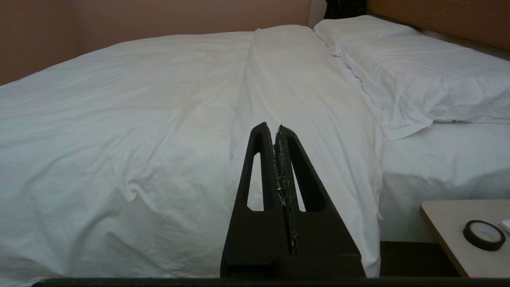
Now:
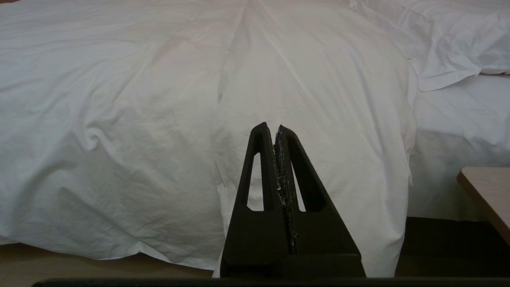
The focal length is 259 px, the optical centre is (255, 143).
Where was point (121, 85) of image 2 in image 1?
[154, 149]
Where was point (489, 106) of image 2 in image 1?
[440, 151]
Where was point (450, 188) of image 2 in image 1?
[419, 216]
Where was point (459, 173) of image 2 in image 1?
[420, 206]
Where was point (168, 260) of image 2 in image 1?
out of view
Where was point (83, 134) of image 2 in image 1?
[125, 189]
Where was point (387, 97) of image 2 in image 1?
[358, 152]
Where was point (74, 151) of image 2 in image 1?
[119, 202]
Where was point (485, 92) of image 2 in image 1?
[437, 139]
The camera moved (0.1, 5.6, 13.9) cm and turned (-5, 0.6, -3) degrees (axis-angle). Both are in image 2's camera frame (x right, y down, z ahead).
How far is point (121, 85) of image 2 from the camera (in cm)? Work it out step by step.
Same point in image 1: (154, 149)
Lens distortion: small
Without the rotation = (154, 149) rotated by (5, -0.6, 3) degrees = (151, 121)
Shift in y = 121 - 85 = 36 px
Pixels from centre = 121 - 143 = -22 px
Depth = (focal length * move down - pixels from centre * move ahead) / shift = (259 * 5.6 - (-22) * 13.9) / 36 = (1450.4 - (-305.8)) / 36 = 1756.2 / 36 = 48.8 cm
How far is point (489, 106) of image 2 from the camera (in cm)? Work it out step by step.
Same point in image 1: (440, 151)
Lens distortion: small
Without the rotation = (440, 151) rotated by (5, -0.6, 3) degrees = (436, 138)
Shift in x = 436 - 489 = -53 px
Pixels from centre = 436 - 255 = 181 px
Depth = (focal length * move right - pixels from centre * move ahead) / shift = (259 * 0.1 - 181 * 13.9) / (-53) = (25.9 - 2515.9) / (-53) = -2490 / (-53) = 47.0 cm
